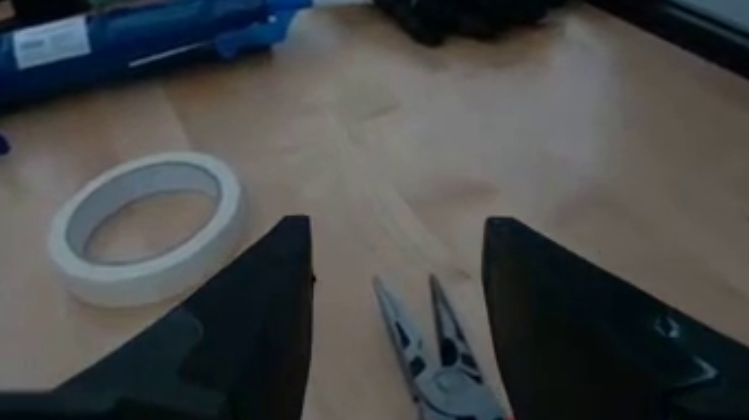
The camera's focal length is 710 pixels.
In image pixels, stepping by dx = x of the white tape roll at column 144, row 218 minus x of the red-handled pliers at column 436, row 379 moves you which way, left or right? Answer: left
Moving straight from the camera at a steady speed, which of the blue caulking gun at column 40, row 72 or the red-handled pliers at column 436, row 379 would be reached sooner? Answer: the red-handled pliers
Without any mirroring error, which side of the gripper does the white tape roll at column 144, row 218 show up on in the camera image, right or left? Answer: left
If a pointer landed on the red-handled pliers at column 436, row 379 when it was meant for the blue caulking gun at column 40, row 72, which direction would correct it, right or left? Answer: left
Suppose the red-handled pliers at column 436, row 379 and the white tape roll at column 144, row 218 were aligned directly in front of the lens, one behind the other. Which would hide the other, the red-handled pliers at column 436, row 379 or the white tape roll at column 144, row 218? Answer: the red-handled pliers
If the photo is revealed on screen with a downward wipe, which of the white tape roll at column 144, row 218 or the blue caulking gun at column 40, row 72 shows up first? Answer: the blue caulking gun
